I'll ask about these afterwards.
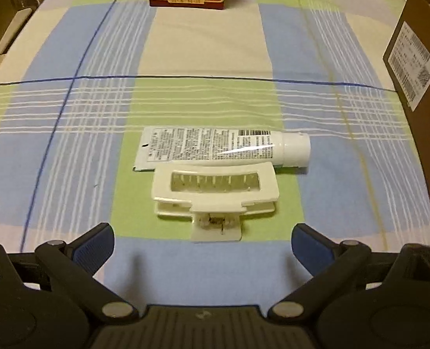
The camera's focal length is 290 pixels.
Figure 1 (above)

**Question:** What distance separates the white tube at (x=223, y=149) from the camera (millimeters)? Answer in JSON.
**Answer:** {"answer_mm": 228}

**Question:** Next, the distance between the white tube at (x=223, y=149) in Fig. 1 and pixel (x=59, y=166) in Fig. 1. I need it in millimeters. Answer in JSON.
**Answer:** {"answer_mm": 147}

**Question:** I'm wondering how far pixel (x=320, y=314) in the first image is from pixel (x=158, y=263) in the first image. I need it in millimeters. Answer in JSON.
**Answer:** {"answer_mm": 156}

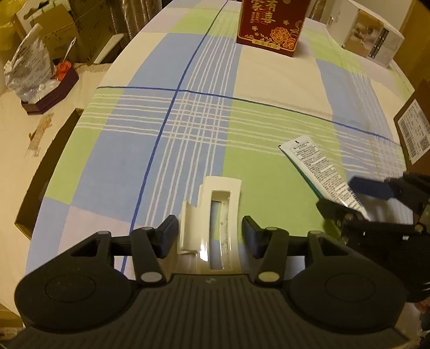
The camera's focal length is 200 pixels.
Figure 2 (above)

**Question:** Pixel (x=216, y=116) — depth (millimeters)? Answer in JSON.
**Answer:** {"answer_mm": 232}

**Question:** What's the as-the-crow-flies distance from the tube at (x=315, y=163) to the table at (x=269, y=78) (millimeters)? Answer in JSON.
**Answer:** {"answer_mm": 156}

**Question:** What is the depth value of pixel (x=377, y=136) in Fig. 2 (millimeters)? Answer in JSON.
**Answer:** {"answer_mm": 236}

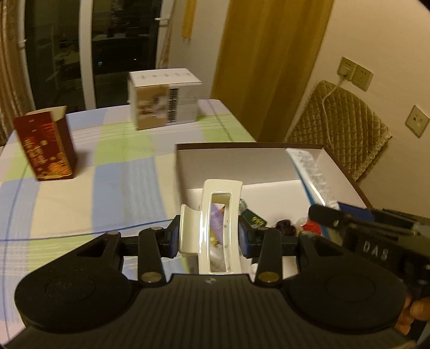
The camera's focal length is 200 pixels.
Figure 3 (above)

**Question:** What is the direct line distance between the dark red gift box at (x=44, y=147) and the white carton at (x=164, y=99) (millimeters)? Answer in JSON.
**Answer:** {"answer_mm": 329}

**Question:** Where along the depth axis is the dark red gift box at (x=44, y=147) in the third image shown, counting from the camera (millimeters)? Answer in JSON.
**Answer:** {"answer_mm": 300}

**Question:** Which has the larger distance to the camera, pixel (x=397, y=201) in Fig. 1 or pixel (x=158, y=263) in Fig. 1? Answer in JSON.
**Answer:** {"answer": "pixel (x=397, y=201) in Fig. 1"}

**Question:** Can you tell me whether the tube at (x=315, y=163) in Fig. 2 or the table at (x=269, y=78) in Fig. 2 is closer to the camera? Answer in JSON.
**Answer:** {"answer": "tube"}

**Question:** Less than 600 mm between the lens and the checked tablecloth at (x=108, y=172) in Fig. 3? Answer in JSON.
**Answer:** {"answer": true}

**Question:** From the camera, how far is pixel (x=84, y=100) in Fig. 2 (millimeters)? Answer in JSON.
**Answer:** {"answer_mm": 627}

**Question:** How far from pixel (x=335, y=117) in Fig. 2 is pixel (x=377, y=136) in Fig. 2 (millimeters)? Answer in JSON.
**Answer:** {"answer_mm": 92}

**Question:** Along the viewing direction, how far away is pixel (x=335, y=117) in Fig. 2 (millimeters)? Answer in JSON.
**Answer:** {"answer_mm": 244}

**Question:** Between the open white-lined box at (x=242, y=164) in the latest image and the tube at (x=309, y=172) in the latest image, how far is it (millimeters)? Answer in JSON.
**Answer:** {"answer_mm": 206}

